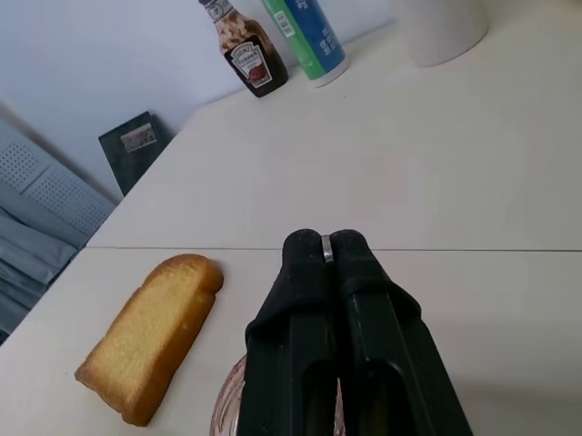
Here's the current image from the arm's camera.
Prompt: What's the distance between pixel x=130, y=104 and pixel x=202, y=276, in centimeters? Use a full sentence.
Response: The 3D distance between pixel x=130, y=104 and pixel x=202, y=276 comes to 73.4 centimeters.

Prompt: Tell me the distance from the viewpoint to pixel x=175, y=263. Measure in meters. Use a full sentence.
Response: From where the picture was taken, pixel x=175, y=263 is about 0.346 meters away.

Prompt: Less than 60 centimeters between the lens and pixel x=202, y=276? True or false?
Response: true

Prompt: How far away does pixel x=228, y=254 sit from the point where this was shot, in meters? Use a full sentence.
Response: Looking through the camera, pixel x=228, y=254 is about 0.340 meters away.

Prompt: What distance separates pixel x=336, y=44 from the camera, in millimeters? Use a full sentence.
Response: The camera is separated from pixel x=336, y=44 by 458 millimeters.

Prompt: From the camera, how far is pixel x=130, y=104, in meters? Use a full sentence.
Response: Measured from the camera, pixel x=130, y=104 is 0.883 meters away.

